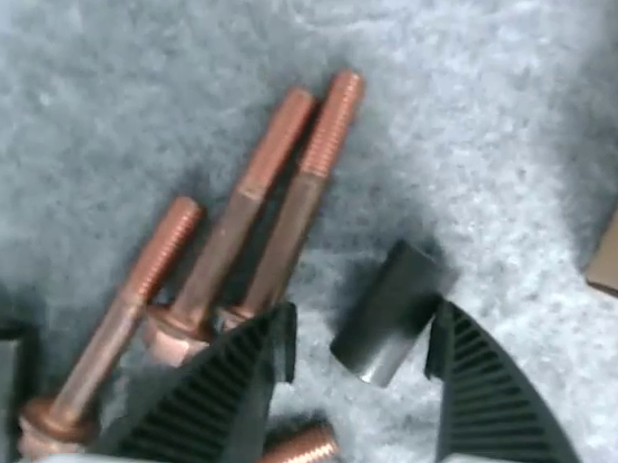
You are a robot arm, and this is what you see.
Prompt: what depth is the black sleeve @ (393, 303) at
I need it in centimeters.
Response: 12.4 centimeters

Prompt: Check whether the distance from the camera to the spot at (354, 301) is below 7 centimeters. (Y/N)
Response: N

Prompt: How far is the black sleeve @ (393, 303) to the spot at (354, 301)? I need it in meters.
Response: 0.016 meters

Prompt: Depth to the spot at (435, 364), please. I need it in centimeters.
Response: 11.2 centimeters

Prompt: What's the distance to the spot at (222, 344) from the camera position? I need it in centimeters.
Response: 10.5 centimeters

